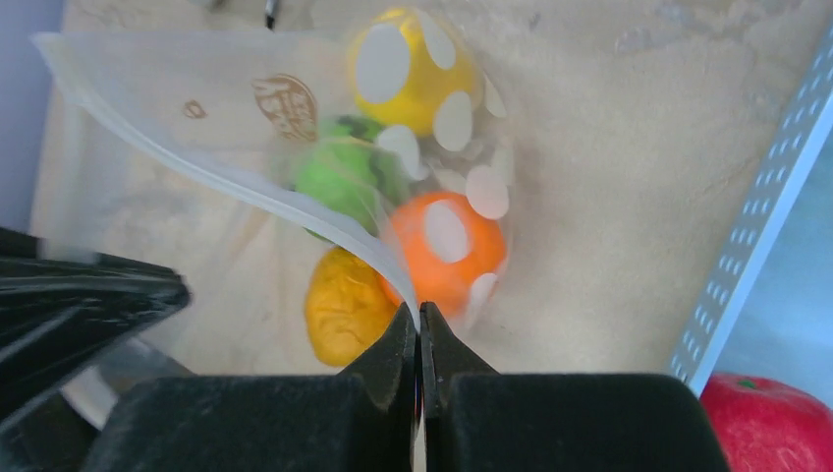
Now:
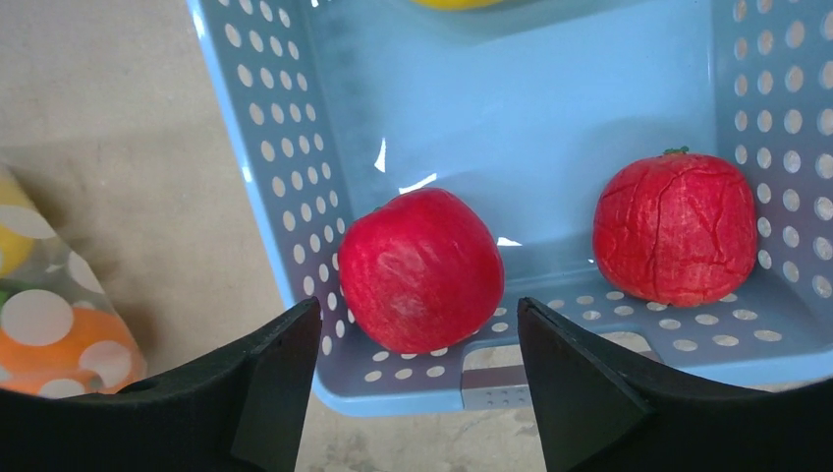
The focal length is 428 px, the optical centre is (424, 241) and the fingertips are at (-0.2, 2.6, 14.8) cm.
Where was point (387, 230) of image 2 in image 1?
[797, 431]
